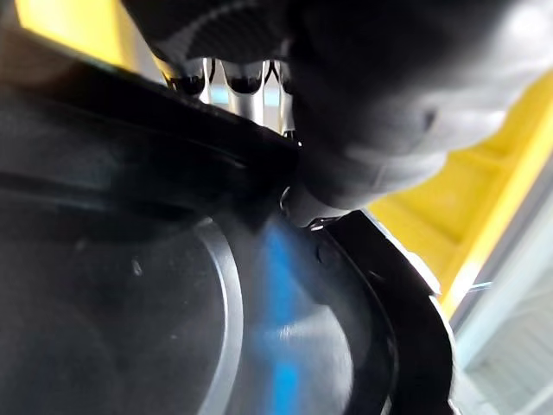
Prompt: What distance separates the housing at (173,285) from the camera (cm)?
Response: About 13.5 cm.

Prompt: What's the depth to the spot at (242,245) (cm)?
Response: Around 14.7 cm.

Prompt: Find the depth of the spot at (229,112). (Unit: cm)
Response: About 11.4 cm.

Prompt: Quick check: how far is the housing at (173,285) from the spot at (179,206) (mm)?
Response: I get 42 mm.

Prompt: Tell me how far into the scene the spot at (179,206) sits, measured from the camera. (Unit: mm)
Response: I'd estimate 143 mm.

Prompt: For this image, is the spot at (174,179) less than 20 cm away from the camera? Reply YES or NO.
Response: YES

